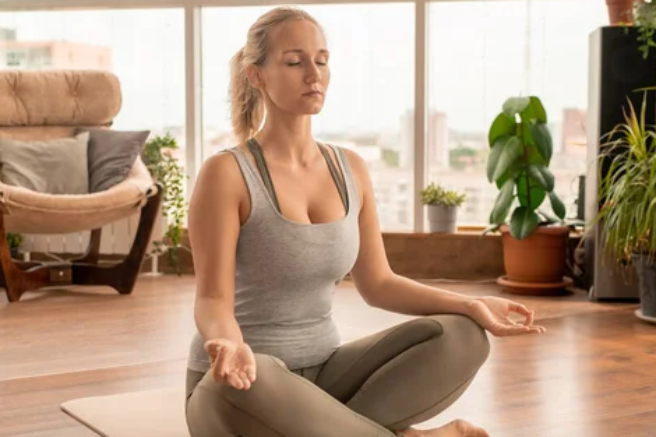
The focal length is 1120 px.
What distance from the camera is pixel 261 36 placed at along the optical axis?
2.36 m

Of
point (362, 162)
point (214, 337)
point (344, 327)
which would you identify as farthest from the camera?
point (344, 327)

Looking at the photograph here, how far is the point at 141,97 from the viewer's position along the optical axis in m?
6.30

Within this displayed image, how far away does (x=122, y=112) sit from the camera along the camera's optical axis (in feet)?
20.8

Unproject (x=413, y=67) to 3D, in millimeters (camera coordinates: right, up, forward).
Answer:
(458, 804, 5972)

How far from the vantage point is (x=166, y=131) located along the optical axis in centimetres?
621

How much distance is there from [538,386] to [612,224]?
129 cm

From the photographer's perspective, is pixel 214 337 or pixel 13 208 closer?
pixel 214 337

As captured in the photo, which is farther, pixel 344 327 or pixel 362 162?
pixel 344 327

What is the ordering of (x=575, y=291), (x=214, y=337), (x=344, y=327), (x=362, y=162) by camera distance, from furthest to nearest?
(x=575, y=291), (x=344, y=327), (x=362, y=162), (x=214, y=337)

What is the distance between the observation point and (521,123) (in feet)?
17.5

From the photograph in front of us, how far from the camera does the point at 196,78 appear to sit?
617 cm

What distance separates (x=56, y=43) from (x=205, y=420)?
179 inches

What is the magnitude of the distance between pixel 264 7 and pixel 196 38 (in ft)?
1.39

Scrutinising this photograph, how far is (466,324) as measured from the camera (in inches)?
91.9

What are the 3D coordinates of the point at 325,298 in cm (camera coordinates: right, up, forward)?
(0, -17, 243)

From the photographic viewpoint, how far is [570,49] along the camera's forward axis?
5.78 meters

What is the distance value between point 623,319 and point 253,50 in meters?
2.68

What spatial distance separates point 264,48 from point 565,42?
3728mm

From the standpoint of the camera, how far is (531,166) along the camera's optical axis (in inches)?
207

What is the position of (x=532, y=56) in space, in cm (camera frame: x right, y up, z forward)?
(107, 84, 584)

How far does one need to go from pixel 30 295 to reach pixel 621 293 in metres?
2.70

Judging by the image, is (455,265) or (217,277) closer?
(217,277)
